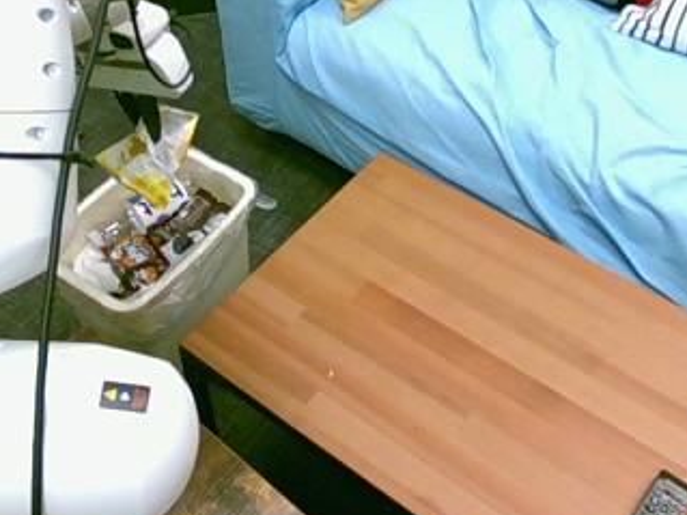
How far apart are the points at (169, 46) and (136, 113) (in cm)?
14.1
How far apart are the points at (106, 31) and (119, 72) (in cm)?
15.1
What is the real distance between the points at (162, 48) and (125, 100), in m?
0.13
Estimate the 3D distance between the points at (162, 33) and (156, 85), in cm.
6.9
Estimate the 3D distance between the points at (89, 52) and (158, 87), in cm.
9.3
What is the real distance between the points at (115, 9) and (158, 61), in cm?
11.9
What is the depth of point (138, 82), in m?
1.07
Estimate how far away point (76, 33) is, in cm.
91.0
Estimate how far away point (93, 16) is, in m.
0.91
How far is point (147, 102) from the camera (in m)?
1.12
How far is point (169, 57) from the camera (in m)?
1.03
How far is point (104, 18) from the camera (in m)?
0.91
